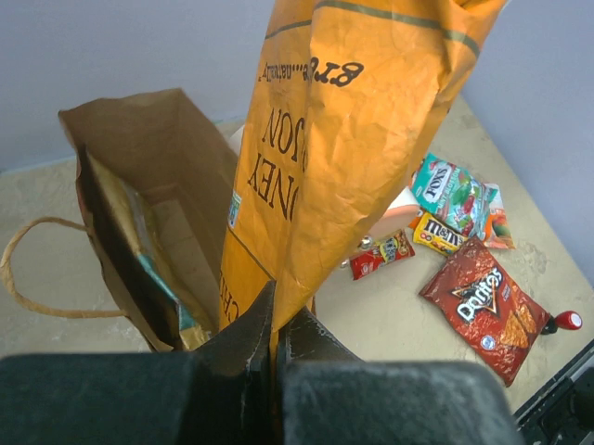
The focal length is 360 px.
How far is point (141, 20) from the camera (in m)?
0.443
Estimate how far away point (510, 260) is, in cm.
76.8
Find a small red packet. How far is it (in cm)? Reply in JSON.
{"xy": [394, 247], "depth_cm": 63.3}
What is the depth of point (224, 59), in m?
0.565
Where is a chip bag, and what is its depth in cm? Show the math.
Position in the image: (479, 298)
Endpoints: (446, 263), (528, 349)
Apparent span = sqrt((528 - 446)^2 + (349 - 263)^2) = 119 px
True span: about 21.2 cm
Distance = focal length * true span / apparent span = 360 * 21.2 / 119 = 64.1 cm
